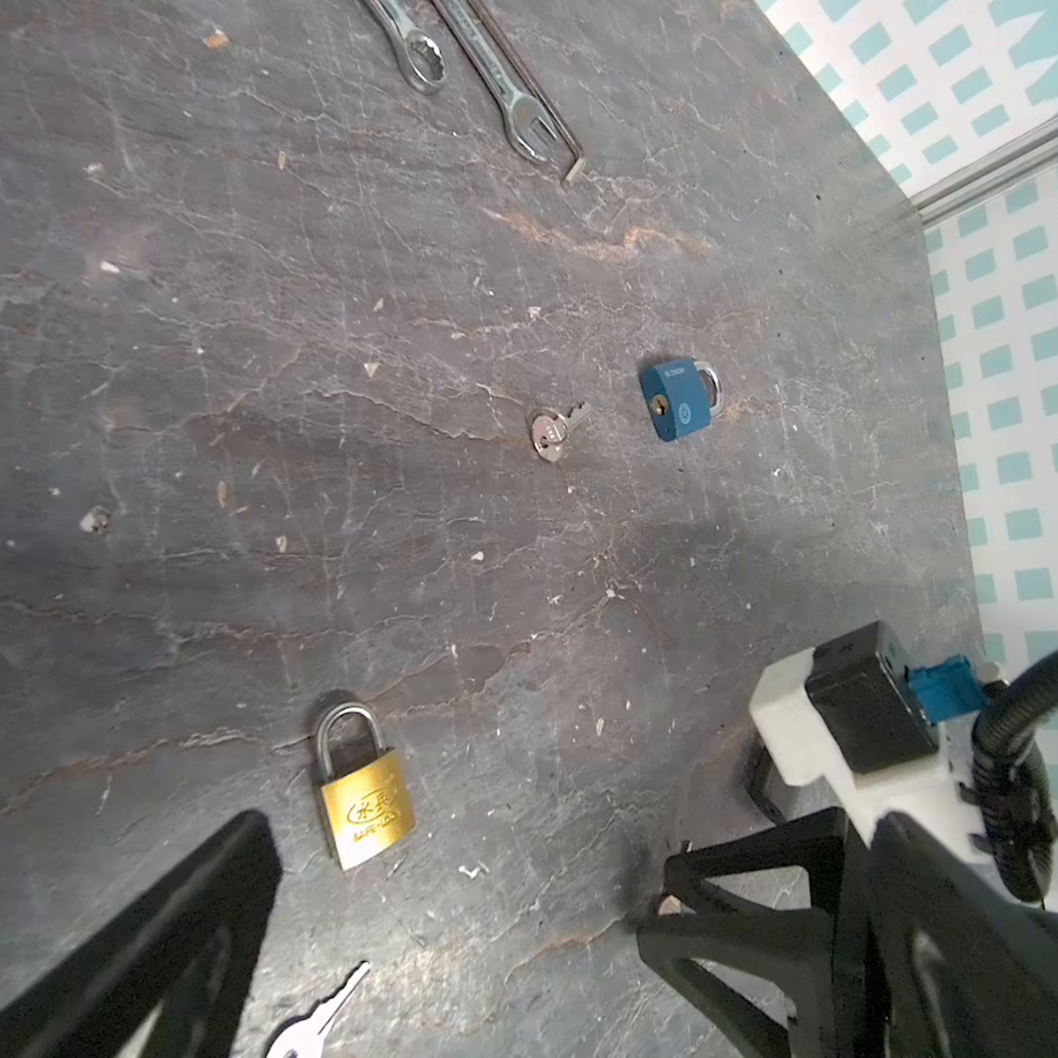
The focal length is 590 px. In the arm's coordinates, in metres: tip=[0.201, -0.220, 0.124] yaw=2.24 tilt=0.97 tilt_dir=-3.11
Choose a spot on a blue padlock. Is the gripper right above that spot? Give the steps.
Blue padlock: at (682, 387)
Spot straight below the gripper: (317, 773)
Gap right in the image ≈ 0.169 m
Gap up in the image ≈ 0.165 m
Image right, in the arm's axes = (cos(yaw), sin(yaw)) = (cos(2.24), sin(2.24)) = (-0.620, 0.784)
Image up, in the arm's axes = (-sin(yaw), cos(yaw)) = (-0.784, -0.620)
Move = gap right × image right + gap up × image up = 0.169 × (-0.620, 0.784) + 0.165 × (-0.784, -0.620) = (-0.234, 0.030) m
New position = tip + move = (0.201, -0.220) + (-0.234, 0.030) = (-0.033, -0.190) m
Length of the move = √((-0.234)² + 0.030²) = 0.236 m
Lined up (within 0.02 m)? 0.236 ≥ 0.02, so no
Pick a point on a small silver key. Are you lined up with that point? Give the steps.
Small silver key: at (553, 424)
Spot straight below the gripper: (317, 773)
Gap right in the image ≈ 0.092 m
Gap up in the image ≈ 0.129 m
Image right, in the arm's axes = (cos(yaw), sin(yaw)) = (cos(2.24), sin(2.24)) = (-0.620, 0.784)
Image up, in the arm's axes = (-sin(yaw), cos(yaw)) = (-0.784, -0.620)
Move = gap right × image right + gap up × image up = 0.092 × (-0.620, 0.784) + 0.129 × (-0.784, -0.620) = (-0.158, -0.008) m
New position = tip + move = (0.201, -0.220) + (-0.158, -0.008) = (0.043, -0.228) m
Length of the move = √((-0.158)² + (-0.008)²) = 0.158 m
Lined up (within 0.02 m)? 0.158 ≥ 0.02, so no
